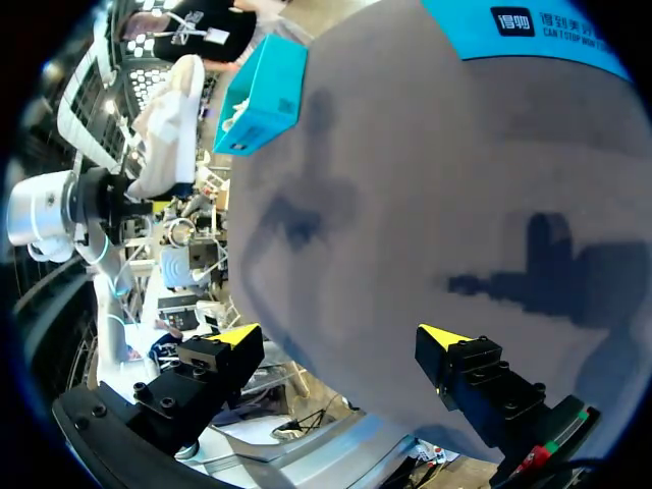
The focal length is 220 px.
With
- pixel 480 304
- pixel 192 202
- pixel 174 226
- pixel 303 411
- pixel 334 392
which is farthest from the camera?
pixel 192 202

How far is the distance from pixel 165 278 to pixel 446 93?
3.583 meters

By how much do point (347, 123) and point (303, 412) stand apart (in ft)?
9.594

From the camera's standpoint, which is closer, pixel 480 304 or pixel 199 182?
pixel 480 304

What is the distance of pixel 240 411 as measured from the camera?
2028mm

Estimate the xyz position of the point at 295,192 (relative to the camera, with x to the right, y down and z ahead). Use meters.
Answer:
(-0.103, -0.136, 0.480)

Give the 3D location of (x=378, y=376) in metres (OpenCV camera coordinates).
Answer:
(0.069, 0.228, 0.336)

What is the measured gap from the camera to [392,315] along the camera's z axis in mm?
314

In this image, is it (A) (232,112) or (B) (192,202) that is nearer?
(A) (232,112)

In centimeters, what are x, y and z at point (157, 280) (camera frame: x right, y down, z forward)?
(-455.1, 75.0, 386.0)

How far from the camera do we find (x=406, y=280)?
0.967 ft

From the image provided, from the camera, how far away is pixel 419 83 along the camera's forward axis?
24.2cm

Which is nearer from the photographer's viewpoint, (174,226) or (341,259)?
(341,259)

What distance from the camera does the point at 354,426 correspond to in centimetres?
55.6

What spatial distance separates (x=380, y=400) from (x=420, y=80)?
563 millimetres

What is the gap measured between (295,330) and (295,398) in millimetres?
2396

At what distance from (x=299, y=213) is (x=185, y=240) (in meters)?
3.182

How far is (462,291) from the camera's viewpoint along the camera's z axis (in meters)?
0.237

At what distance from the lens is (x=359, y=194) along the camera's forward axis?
0.348 m

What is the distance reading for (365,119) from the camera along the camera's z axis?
0.324m

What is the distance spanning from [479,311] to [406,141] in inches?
10.03

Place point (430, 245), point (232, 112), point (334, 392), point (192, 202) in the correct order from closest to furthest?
point (430, 245) < point (232, 112) < point (334, 392) < point (192, 202)

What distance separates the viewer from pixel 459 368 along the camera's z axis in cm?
6.4
